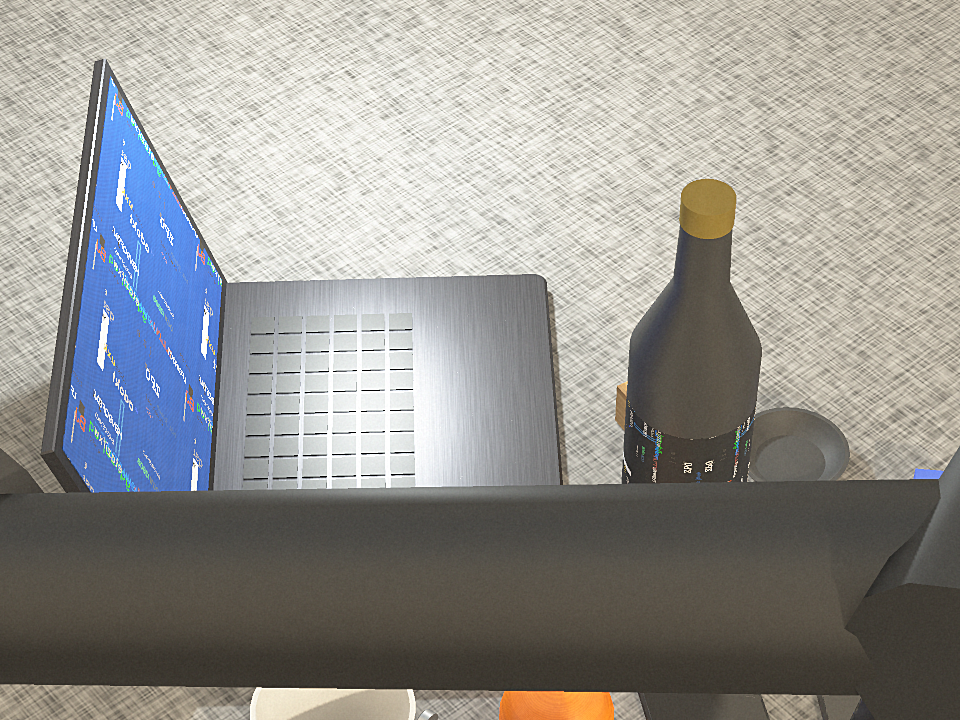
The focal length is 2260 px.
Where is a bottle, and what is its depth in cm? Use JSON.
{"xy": [694, 359], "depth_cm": 126.3}
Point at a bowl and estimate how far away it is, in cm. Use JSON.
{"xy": [796, 447], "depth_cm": 148.9}
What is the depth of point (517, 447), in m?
1.48
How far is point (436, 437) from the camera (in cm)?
148.6
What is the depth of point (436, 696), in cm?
135.5
